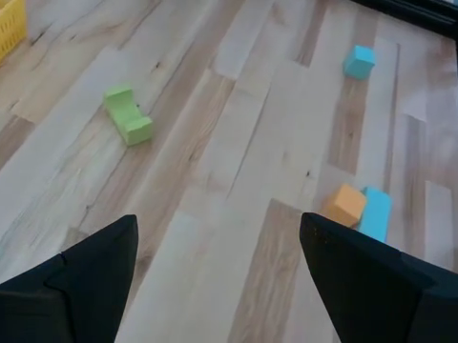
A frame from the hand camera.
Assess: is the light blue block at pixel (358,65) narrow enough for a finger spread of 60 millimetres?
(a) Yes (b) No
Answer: (a) Yes
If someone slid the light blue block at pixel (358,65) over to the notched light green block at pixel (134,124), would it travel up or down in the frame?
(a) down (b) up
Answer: (a) down
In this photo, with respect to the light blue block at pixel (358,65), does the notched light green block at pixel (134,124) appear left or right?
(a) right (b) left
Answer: (b) left
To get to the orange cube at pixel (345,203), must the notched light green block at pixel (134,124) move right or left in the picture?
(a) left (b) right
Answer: (b) right
